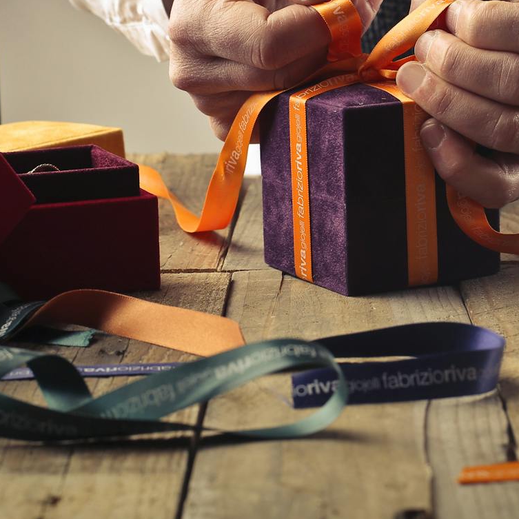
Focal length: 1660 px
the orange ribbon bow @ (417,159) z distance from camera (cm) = 65.6
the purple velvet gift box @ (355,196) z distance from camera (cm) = 64.8
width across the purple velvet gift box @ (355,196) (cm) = 6.8
